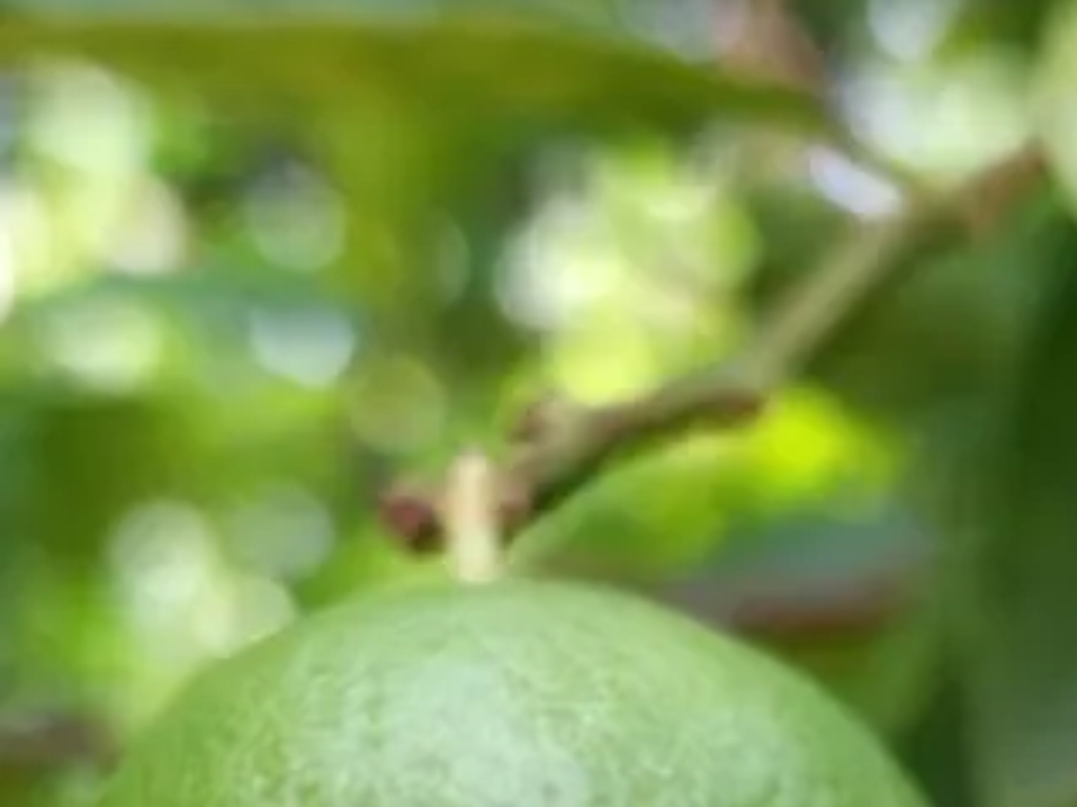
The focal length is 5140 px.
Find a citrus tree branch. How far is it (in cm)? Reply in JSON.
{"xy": [734, 379], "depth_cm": 33.6}
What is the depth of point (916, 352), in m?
0.44
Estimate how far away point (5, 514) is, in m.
0.50
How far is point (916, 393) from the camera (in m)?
0.44
